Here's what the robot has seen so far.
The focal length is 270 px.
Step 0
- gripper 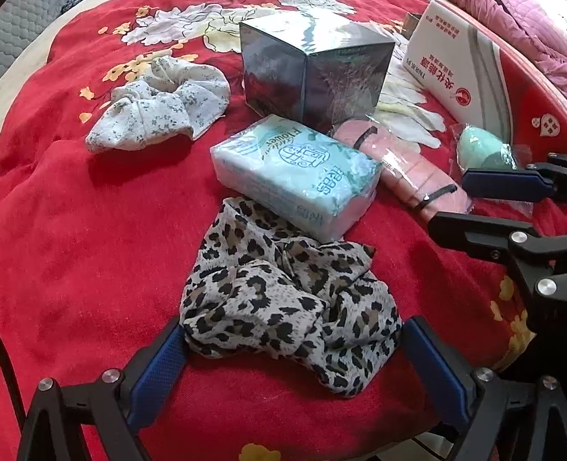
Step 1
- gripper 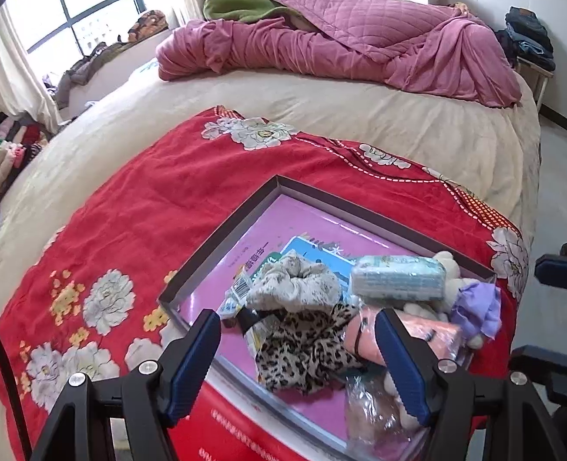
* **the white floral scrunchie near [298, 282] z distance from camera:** 21.0 cm
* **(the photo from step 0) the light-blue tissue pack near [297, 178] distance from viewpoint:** 11.8 cm
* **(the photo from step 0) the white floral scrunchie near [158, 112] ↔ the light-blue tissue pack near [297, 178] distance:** 8.9 cm
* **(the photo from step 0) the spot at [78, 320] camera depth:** 10.2 cm
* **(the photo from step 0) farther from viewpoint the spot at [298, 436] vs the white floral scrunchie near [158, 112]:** the white floral scrunchie near [158, 112]
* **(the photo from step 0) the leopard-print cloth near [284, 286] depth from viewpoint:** 9.6 cm
